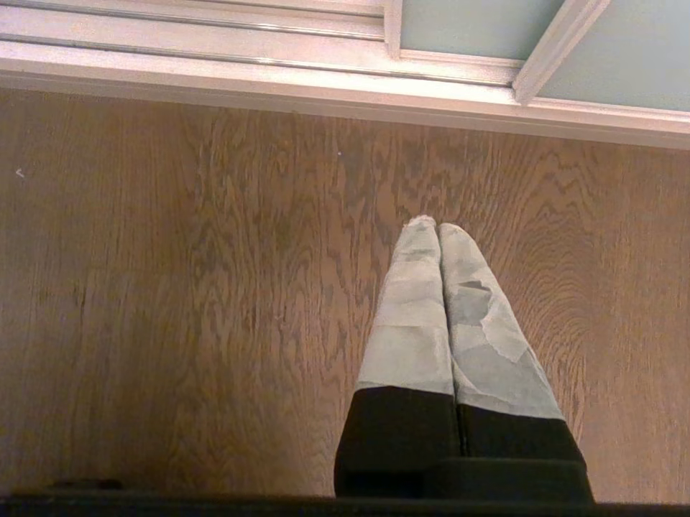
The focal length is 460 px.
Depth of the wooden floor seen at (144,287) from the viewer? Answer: The range from the camera to the wooden floor seen at (144,287) is 59.0 cm.
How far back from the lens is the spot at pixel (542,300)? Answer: From where the picture was taken, the spot at pixel (542,300) is about 56.3 cm away.
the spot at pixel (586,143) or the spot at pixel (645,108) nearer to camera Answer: Depth-wise, of the spot at pixel (586,143) and the spot at pixel (645,108), the nearer is the spot at pixel (645,108).
